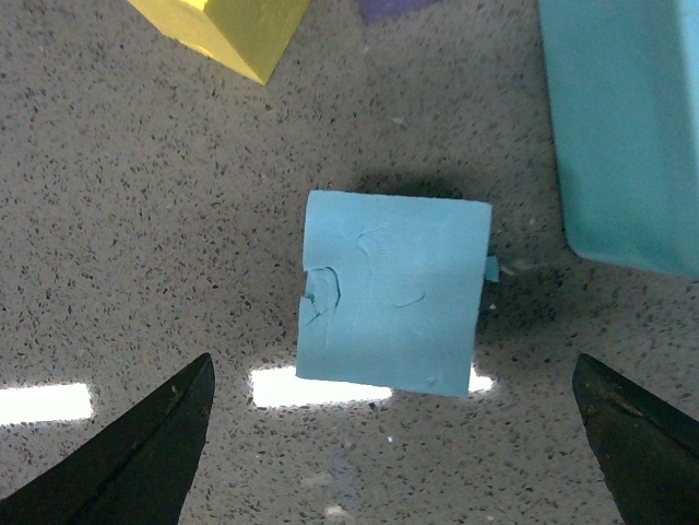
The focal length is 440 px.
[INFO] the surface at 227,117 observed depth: 7.7 in
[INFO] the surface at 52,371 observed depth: 8.3 in
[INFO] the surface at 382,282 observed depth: 5.3 in
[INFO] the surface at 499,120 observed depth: 7.1 in
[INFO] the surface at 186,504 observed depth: 8.0 in
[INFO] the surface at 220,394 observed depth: 7.9 in
